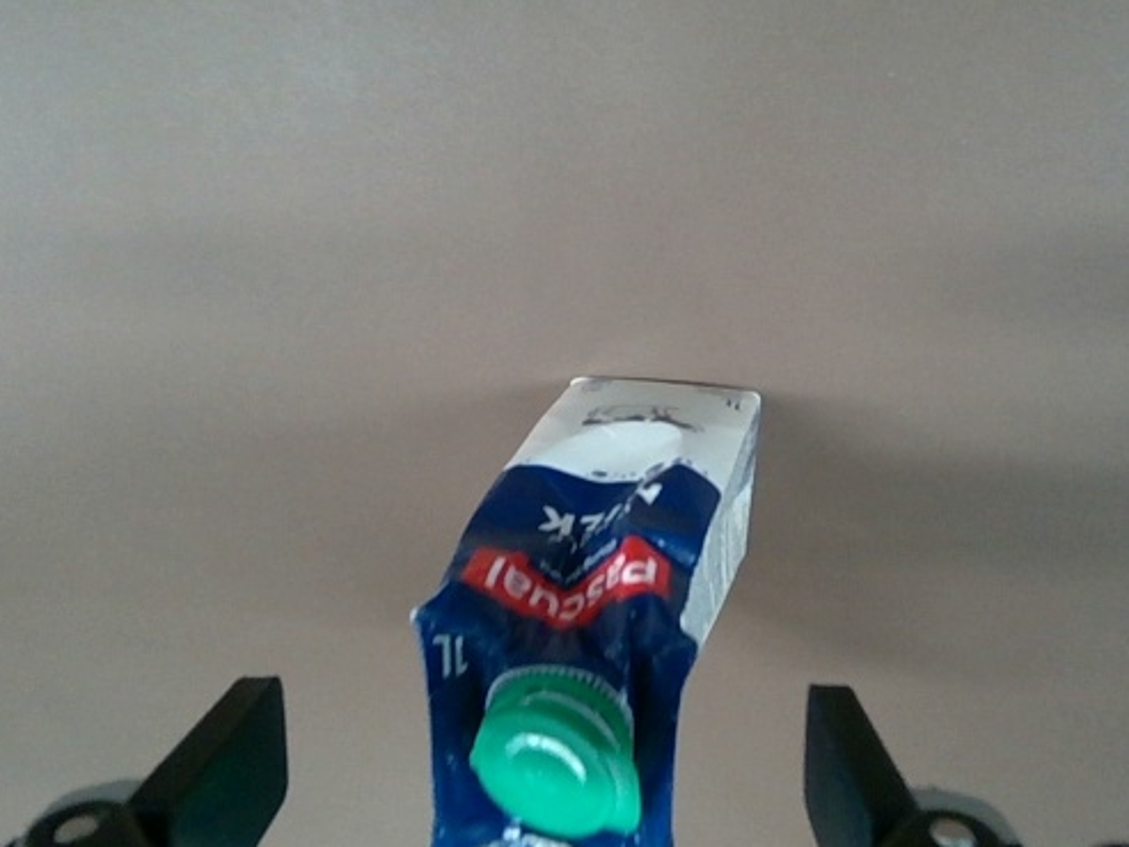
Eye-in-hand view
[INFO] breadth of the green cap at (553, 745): 3.1 cm
